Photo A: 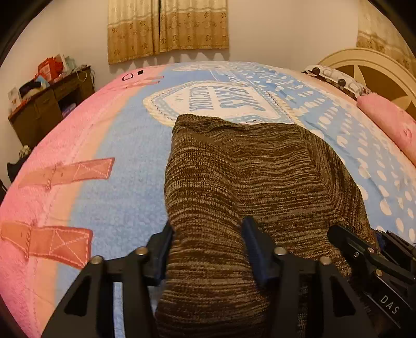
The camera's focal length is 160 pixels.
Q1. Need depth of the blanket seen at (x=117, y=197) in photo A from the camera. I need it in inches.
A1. ~6.1 in

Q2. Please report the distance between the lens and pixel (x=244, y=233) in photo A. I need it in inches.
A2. ~3.8 in

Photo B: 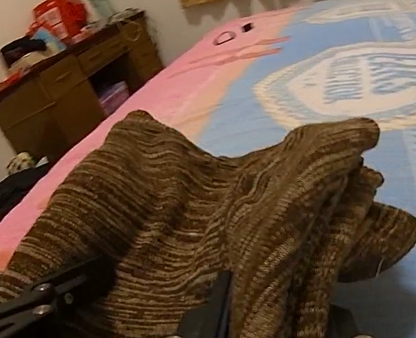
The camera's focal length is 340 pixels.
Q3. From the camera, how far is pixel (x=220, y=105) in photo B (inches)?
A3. ~19.9 in

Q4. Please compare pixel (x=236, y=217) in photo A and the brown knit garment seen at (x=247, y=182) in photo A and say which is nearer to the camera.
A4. pixel (x=236, y=217) in photo A

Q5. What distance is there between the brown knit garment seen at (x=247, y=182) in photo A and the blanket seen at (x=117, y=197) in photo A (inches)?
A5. ~5.4 in

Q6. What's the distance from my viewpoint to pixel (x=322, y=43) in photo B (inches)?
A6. ~24.7 in

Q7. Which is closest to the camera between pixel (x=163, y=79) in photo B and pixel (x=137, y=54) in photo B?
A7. pixel (x=163, y=79) in photo B

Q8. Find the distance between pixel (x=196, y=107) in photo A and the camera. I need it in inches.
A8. ~11.8 in

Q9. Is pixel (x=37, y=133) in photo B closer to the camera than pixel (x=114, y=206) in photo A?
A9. no

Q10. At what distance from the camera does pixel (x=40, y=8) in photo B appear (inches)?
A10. ~76.7 in

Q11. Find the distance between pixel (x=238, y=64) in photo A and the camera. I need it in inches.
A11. ~33.7 in

